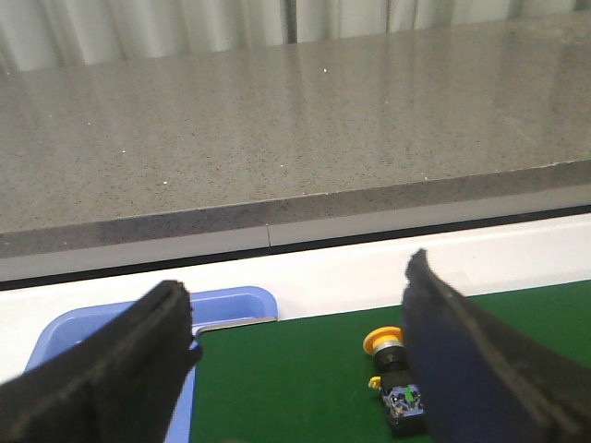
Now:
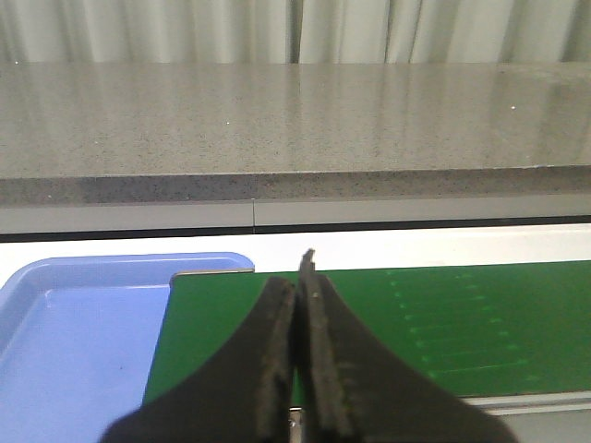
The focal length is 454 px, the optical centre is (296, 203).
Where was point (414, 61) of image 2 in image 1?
[417, 26]
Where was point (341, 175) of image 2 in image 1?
[354, 194]
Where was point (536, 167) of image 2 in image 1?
[554, 165]
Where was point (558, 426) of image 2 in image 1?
out of view
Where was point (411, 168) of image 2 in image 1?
[425, 178]
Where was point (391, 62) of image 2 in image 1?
[393, 30]
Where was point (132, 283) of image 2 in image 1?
hidden
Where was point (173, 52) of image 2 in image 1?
[165, 45]
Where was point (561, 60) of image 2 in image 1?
[574, 9]
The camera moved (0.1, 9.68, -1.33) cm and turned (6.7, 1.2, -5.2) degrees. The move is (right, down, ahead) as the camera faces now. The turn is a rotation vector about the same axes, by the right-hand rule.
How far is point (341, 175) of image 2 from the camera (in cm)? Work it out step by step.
Match in image 1: (354, 194)
Lens distortion: small
Without the rotation = (354, 194) rotated by (-6.7, -1.2, 5.2) degrees = (343, 252)
Shift in y = 252 - 175 = 77 px
Pixels from centre = 252 - 203 = 49 px
Depth = (focal length * move down - pixels from centre * move ahead) / shift = (454 * 9.68 - 49 * (-1.33)) / 77 = (4394.72 - (-65.17)) / 77 = 4459.89 / 77 = 57.9 cm
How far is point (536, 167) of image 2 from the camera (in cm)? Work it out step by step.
Match in image 1: (554, 165)
Lens distortion: small
Without the rotation = (554, 165) rotated by (-6.7, -1.2, 5.2) degrees = (542, 241)
Shift in y = 241 - 167 = 74 px
Pixels from centre = 241 - 203 = 38 px
Depth = (focal length * move down - pixels from centre * move ahead) / shift = (454 * 9.68 - 38 * (-1.33)) / 74 = (4394.72 - (-50.54)) / 74 = 4445.26 / 74 = 60.1 cm
